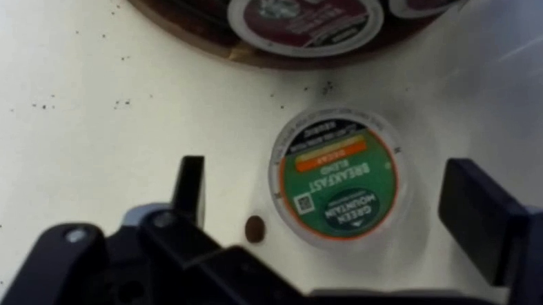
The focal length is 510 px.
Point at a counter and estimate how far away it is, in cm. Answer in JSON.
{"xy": [95, 140], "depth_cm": 20.4}
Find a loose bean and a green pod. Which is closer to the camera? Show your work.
Loose bean: at (254, 230), depth ≈ 20.3 cm
Green pod: at (339, 181), depth ≈ 16.8 cm
Compare the depths: 16.8 < 20.3
Answer: green pod
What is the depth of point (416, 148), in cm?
21.8
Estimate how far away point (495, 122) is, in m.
0.23
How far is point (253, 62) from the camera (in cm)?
20.6
